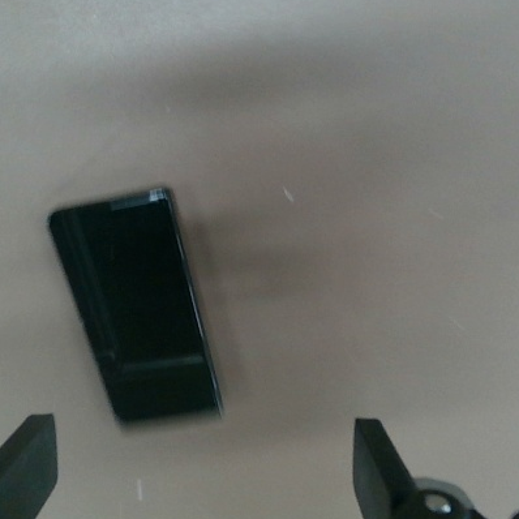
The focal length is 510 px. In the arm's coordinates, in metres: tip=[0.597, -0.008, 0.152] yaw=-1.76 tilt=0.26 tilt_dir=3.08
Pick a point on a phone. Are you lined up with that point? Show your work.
Phone: at (119, 244)
Spot straight below the gripper: (213, 251)
Gap right in the picture: about -0.054 m
Gap up in the picture: about 0.010 m
Picture right, in the arm's axes = (cos(yaw), sin(yaw)) = (cos(-1.76), sin(-1.76)) = (-0.188, -0.982)
Picture up, in the arm's axes = (-sin(yaw), cos(yaw)) = (0.982, -0.188)
Move = gap right * picture right + gap up * picture up = -0.054 * (-0.188, -0.982) + 0.010 * (0.982, -0.188) = (0.020, 0.051) m
Goal = tip + move = (0.597, -0.008) + (0.020, 0.051) = (0.617, 0.043) m
Length of the move = sqrt(0.020^2 + 0.051^2) = 0.055 m
Lined up (within 0.02 m)? 0.055 >= 0.02, so no
